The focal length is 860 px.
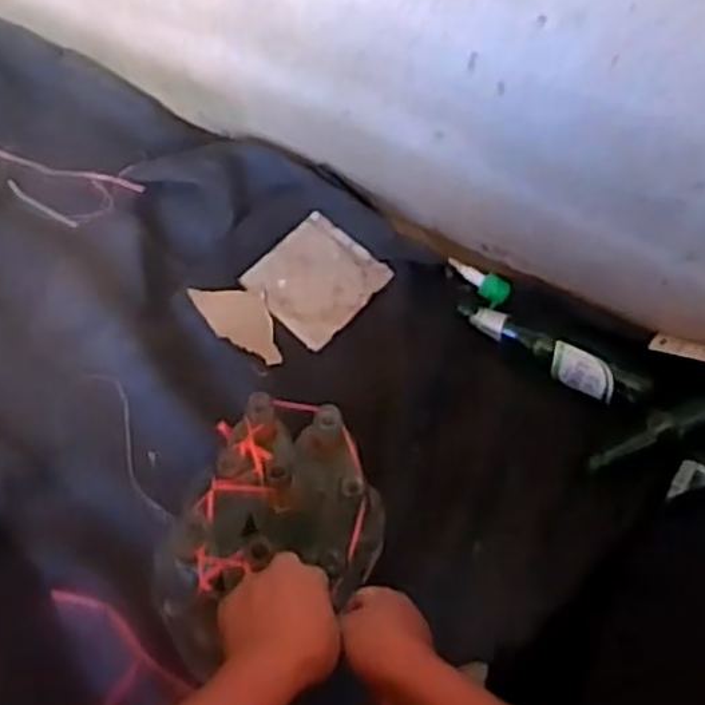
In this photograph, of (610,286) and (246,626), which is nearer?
(246,626)

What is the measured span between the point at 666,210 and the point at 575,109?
0.535 feet

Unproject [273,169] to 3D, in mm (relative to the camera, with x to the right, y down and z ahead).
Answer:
(-113, -262, 1208)

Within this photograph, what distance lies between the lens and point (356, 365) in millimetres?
1111

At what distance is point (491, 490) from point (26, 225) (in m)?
0.71

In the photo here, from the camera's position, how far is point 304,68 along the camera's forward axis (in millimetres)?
1081

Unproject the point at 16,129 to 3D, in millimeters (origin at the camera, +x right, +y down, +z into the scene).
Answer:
(-510, -340, 1270)

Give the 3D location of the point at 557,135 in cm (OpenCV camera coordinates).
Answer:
(23.5, -25.2, 99.0)

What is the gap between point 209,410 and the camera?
1071mm

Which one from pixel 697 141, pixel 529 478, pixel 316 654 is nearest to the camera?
pixel 316 654

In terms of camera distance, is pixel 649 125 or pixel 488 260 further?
pixel 488 260

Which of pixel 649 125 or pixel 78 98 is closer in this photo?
pixel 649 125

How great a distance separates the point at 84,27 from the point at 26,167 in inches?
8.82

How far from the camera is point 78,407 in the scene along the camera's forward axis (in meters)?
1.02

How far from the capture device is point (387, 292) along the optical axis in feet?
3.76

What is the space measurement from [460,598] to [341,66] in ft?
2.13

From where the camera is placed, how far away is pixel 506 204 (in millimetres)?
1110

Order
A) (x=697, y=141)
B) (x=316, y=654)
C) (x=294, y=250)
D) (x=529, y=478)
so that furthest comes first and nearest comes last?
(x=294, y=250)
(x=529, y=478)
(x=697, y=141)
(x=316, y=654)

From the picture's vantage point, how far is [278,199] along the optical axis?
1196 millimetres

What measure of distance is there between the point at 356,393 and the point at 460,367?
0.447 ft

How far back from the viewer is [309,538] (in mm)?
918

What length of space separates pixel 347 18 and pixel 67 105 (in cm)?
51.4

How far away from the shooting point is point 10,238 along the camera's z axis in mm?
1154
